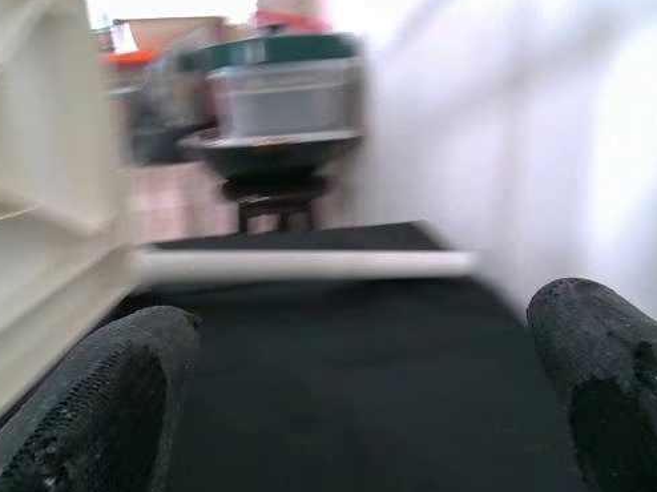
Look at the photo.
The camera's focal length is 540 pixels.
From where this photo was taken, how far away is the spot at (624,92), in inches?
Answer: 18.2in
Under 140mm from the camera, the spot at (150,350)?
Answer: yes
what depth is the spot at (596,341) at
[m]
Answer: 0.079m
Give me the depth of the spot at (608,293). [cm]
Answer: 8.9cm
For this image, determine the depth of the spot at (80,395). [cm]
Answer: 6.6cm
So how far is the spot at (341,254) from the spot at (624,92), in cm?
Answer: 35.7cm
